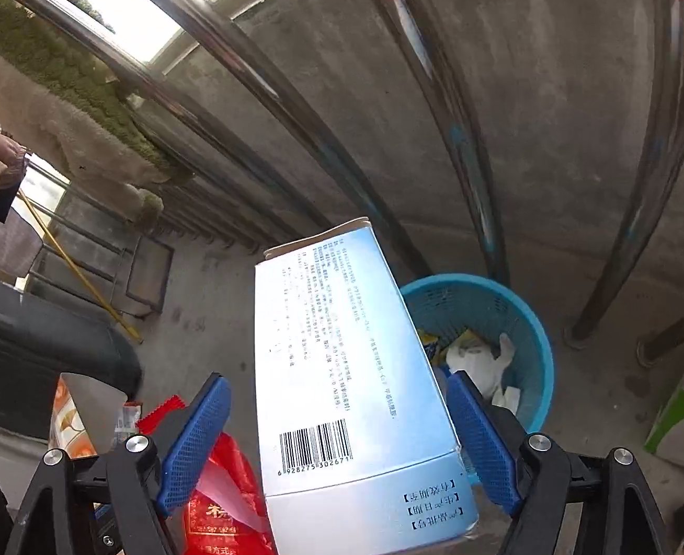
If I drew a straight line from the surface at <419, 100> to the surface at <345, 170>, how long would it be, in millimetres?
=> approx 140 millimetres
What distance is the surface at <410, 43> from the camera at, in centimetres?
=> Depth: 15.1 centimetres.
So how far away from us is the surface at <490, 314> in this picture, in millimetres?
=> 417 millimetres.
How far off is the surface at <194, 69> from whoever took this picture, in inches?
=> Depth: 16.4 inches.
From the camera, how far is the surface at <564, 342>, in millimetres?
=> 484 millimetres, roughly.
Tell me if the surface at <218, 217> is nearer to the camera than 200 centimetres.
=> yes
